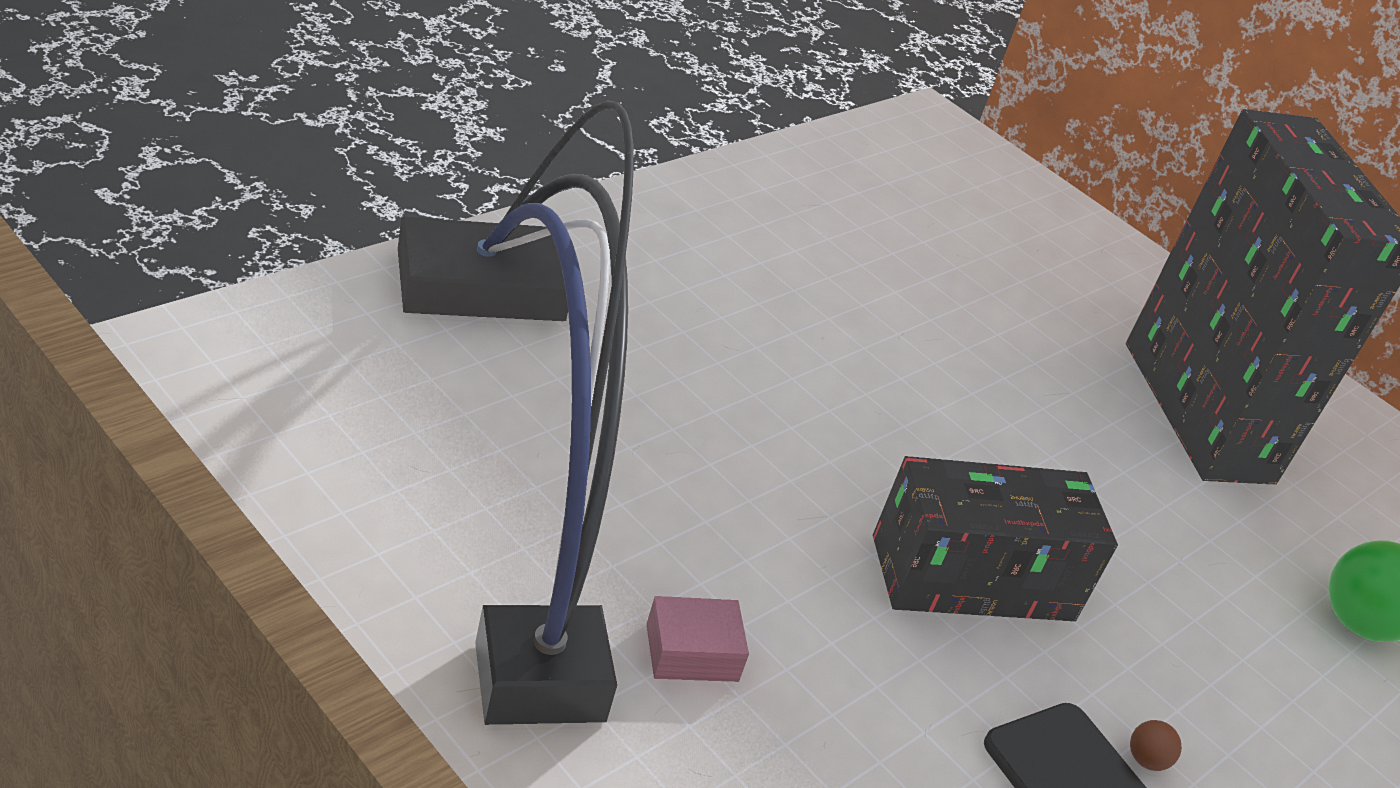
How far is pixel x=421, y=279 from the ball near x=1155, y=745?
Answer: 0.556 meters
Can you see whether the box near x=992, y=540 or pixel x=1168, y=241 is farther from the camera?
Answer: Pixel x=1168, y=241
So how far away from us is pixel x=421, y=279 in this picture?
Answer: 1.080 meters
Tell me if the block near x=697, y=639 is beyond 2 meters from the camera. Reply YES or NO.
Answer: NO
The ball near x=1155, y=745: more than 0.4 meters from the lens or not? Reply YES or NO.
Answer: YES
